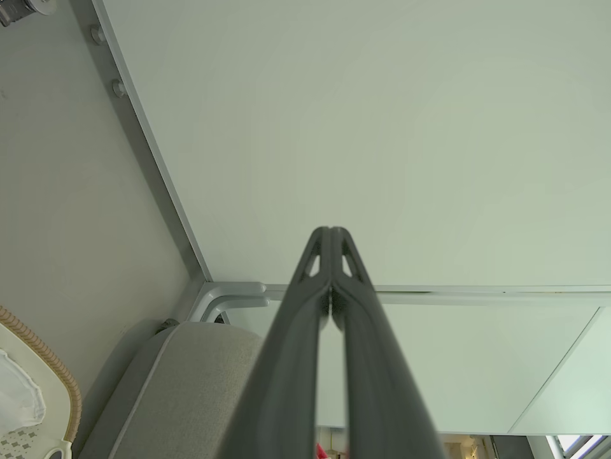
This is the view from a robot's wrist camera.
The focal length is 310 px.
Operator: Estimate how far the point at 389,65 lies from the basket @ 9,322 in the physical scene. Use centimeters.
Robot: 59.8 cm
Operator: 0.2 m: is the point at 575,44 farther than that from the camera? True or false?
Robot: true
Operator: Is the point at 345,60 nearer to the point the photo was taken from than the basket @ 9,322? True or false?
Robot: false
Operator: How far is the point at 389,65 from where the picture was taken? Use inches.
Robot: 19.8 in
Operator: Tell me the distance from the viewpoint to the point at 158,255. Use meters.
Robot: 0.781 m
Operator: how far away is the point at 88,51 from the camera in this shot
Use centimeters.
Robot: 56.2 cm
